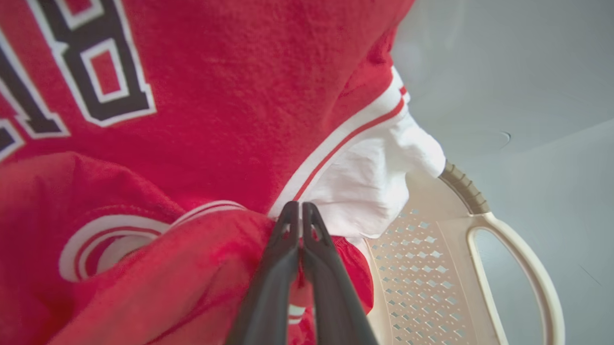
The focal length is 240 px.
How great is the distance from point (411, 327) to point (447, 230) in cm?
9.1

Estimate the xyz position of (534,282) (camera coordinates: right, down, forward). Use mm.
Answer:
(117, 57, 122)

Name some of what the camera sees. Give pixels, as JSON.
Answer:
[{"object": "jersey", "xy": [210, 119]}]

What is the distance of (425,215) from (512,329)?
292 mm

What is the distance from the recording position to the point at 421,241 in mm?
177

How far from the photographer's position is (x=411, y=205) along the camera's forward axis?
0.571 feet

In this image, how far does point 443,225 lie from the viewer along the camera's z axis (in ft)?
0.523

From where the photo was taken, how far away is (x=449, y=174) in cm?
14.6

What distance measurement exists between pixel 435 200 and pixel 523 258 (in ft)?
0.172

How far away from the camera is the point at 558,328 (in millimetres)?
115

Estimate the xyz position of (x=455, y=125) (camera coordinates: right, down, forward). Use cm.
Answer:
(13.2, -4.2, 21.5)

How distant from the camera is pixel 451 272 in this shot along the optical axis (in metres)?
0.161

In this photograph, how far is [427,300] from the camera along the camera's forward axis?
179mm

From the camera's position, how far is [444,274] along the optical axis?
0.166 metres
